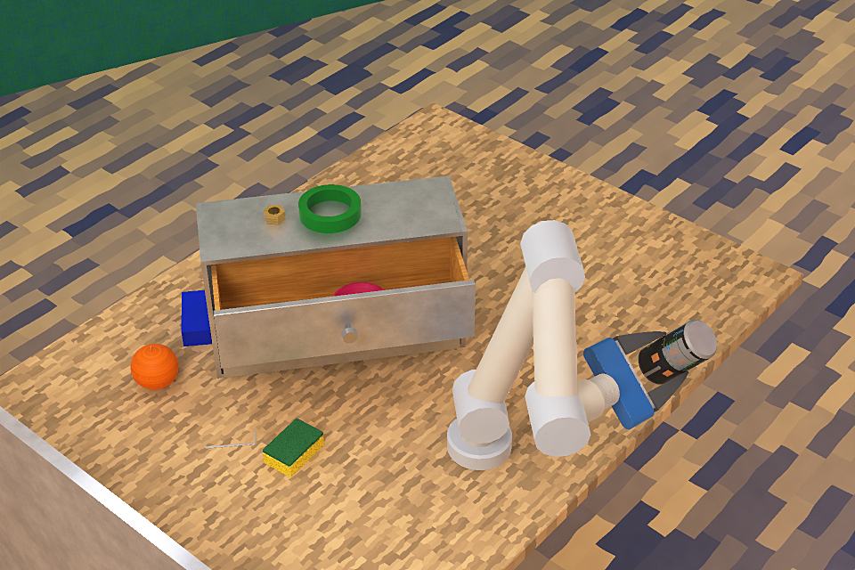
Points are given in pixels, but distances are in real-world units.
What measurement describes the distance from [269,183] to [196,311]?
168.3 centimetres

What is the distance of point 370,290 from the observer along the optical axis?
7.606ft

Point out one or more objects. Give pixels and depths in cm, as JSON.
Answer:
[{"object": "can", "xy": [677, 352], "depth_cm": 210.2}, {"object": "block", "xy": [195, 319], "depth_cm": 243.6}]

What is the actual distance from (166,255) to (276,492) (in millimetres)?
1786

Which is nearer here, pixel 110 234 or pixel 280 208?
pixel 280 208

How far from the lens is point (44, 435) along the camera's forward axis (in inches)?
89.14

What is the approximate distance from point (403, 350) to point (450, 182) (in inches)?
12.10

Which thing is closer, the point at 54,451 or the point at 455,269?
the point at 54,451

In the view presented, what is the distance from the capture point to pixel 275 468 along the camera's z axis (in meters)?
2.202

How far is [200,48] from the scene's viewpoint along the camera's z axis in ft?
15.439

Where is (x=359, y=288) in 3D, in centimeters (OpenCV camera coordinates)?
(-11.7, 0.5, 232.1)

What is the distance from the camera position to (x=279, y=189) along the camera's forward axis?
4.072 meters

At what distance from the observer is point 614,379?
2.036m

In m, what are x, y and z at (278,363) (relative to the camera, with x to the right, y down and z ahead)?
(-0.259, 0.137, 2.356)

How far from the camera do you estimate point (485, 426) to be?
214.5 cm

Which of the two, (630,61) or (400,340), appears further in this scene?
(630,61)

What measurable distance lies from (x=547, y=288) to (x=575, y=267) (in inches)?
2.00

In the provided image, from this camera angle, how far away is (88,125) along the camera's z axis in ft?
14.242
